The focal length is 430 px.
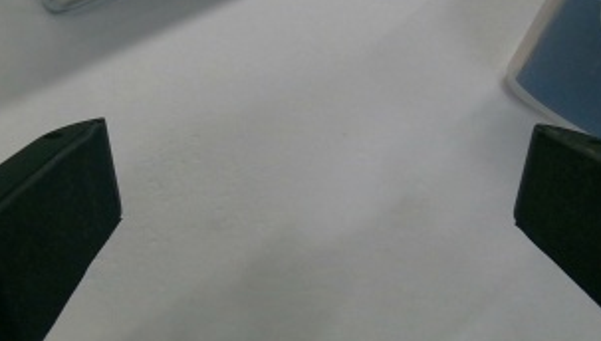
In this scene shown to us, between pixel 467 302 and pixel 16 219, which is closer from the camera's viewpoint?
pixel 16 219

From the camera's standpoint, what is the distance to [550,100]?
16.9cm

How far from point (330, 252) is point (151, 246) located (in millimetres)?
58

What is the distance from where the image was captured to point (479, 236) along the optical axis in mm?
146

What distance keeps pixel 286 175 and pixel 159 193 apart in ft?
0.15

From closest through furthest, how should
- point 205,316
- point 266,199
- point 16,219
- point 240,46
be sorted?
point 16,219 < point 205,316 < point 266,199 < point 240,46

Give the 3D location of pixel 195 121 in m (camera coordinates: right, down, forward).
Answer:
(-0.041, -0.019, 0.167)

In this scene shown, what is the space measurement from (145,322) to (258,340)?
1.33 inches

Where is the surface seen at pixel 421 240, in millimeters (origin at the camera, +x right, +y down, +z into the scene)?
(40, 23, 145)

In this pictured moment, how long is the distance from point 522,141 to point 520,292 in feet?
0.20

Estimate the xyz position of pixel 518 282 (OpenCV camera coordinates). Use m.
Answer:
(0.068, 0.035, 0.139)

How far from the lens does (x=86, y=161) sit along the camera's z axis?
8.2cm

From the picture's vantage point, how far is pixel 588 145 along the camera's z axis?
3.20 inches

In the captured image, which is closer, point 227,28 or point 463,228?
point 463,228

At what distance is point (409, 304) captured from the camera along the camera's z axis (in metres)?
0.13

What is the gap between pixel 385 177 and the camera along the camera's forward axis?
157 millimetres

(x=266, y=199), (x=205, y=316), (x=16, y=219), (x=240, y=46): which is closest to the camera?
(x=16, y=219)

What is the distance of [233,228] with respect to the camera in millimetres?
144

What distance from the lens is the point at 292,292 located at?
0.13 meters

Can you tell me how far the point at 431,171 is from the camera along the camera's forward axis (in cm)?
15.9

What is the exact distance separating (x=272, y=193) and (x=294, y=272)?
0.096 ft

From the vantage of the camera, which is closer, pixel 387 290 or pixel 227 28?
pixel 387 290

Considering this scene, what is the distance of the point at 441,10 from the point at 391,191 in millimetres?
105
